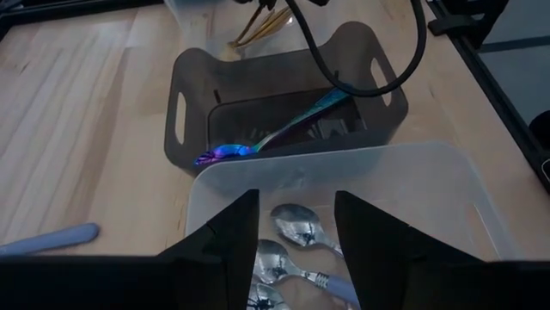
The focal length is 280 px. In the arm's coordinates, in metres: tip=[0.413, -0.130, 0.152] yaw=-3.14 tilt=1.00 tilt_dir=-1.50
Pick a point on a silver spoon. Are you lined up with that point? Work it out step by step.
Silver spoon: pixel (296, 222)
Going straight down, the gripper lands at: (307, 289)
Error right in the image ~ -0.006 m
Error up in the image ~ 0.055 m
Image right, in the arm's axes = (cos(yaw), sin(yaw)) = (cos(-3.14), sin(-3.14)) = (-1.000, -0.002)
Image up, in the arm's axes = (-sin(yaw), cos(yaw)) = (0.002, -1.000)
Move = error right * image right + error up * image up = -0.006 * (-1.000, -0.002) + 0.055 * (0.002, -1.000) = (0.006, -0.055) m
Target = tip + move = (0.413, -0.130) + (0.006, -0.055) = (0.419, -0.185) m
Length of the move = sqrt(0.006**2 + (-0.055)**2) = 0.055 m
Lined up (within 0.02 m)? 0.055 >= 0.02, so no
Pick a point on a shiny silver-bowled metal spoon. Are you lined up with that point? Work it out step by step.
Shiny silver-bowled metal spoon: pixel (266, 297)
Going straight down, the gripper lands at: (307, 289)
Error right in the image ~ -0.033 m
Error up in the image ~ -0.006 m
Image right, in the arm's axes = (cos(yaw), sin(yaw)) = (cos(-3.14), sin(-3.14)) = (-1.000, -0.002)
Image up, in the arm's axes = (-sin(yaw), cos(yaw)) = (0.002, -1.000)
Move = error right * image right + error up * image up = -0.033 * (-1.000, -0.002) + (-0.006) * (0.002, -1.000) = (0.033, 0.006) m
Target = tip + move = (0.413, -0.130) + (0.033, 0.006) = (0.446, -0.124) m
Length of the move = sqrt(0.033**2 + 0.006**2) = 0.034 m
Lined up (within 0.02 m)? 0.034 >= 0.02, so no
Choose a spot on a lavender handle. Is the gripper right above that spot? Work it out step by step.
Lavender handle: pixel (77, 235)
Going straight down, the gripper lands at: (307, 289)
Error right in the image ~ -0.224 m
Error up in the image ~ 0.051 m
Image right, in the arm's axes = (cos(yaw), sin(yaw)) = (cos(-3.14), sin(-3.14)) = (-1.000, -0.002)
Image up, in the arm's axes = (-sin(yaw), cos(yaw)) = (0.002, -1.000)
Move = error right * image right + error up * image up = -0.224 * (-1.000, -0.002) + 0.051 * (0.002, -1.000) = (0.224, -0.051) m
Target = tip + move = (0.413, -0.130) + (0.224, -0.051) = (0.637, -0.181) m
Length of the move = sqrt(0.224**2 + (-0.051)**2) = 0.230 m
Lined up (within 0.02 m)? 0.230 >= 0.02, so no
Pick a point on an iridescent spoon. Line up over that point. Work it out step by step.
Iridescent spoon: pixel (226, 151)
Going straight down, the gripper lands at: (307, 289)
Error right in the image ~ -0.069 m
Error up in the image ~ 0.113 m
Image right, in the arm's axes = (cos(yaw), sin(yaw)) = (cos(-3.14), sin(-3.14)) = (-1.000, -0.002)
Image up, in the arm's axes = (-sin(yaw), cos(yaw)) = (0.002, -1.000)
Move = error right * image right + error up * image up = -0.069 * (-1.000, -0.002) + 0.113 * (0.002, -1.000) = (0.069, -0.113) m
Target = tip + move = (0.413, -0.130) + (0.069, -0.113) = (0.482, -0.243) m
Length of the move = sqrt(0.069**2 + (-0.113)**2) = 0.132 m
Lined up to begin with (within 0.02 m)? 0.132 >= 0.02, so no
